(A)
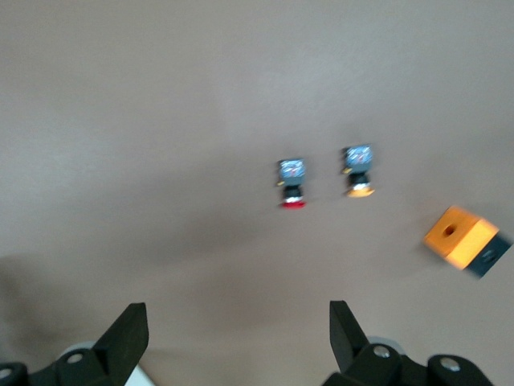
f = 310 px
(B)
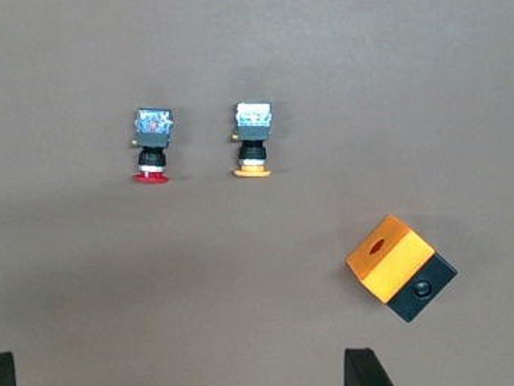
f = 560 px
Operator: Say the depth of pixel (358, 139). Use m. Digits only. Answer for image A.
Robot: 0.491
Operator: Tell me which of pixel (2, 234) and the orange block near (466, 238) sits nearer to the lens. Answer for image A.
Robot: orange block near (466, 238)
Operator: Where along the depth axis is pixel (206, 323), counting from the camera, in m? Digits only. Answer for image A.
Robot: 0.578
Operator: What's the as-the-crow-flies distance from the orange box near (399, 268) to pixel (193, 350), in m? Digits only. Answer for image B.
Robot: 0.253
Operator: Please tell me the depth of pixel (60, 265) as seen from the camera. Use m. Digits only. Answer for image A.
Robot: 0.557
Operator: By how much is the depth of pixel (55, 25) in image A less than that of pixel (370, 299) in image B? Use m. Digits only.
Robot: 0.187
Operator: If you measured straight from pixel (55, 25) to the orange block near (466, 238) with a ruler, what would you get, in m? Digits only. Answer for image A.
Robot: 0.684
